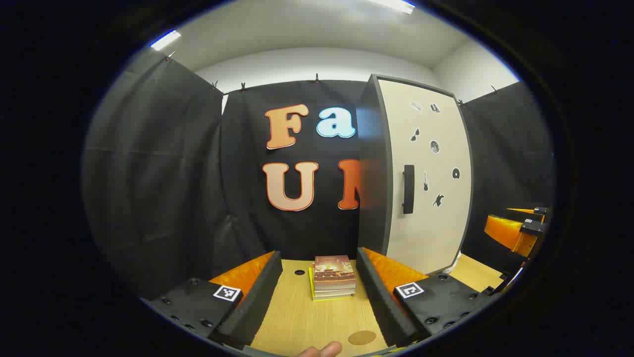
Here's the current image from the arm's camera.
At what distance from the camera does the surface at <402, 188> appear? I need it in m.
0.384 m
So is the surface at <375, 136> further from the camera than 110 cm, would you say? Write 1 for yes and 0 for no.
0
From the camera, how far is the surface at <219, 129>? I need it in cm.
85.7 cm
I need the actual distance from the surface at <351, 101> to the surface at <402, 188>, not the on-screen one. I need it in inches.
32.4 in
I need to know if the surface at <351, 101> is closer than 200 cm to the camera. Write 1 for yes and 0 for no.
1
